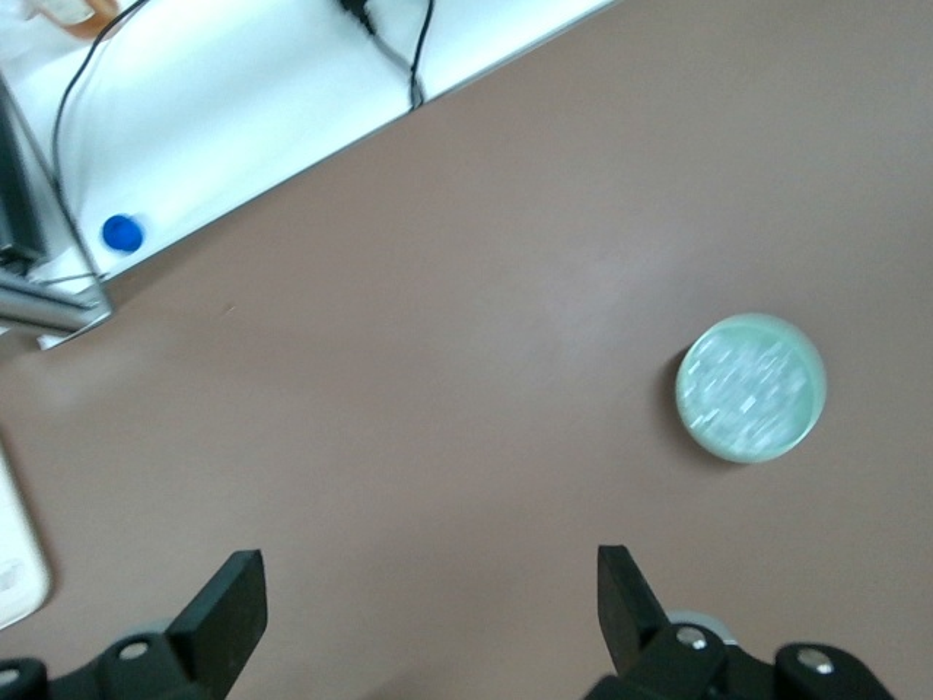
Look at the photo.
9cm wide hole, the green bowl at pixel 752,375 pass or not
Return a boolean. false
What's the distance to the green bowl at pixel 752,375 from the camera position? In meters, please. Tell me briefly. The distance between the lens and the green bowl at pixel 752,375 is 0.556m.
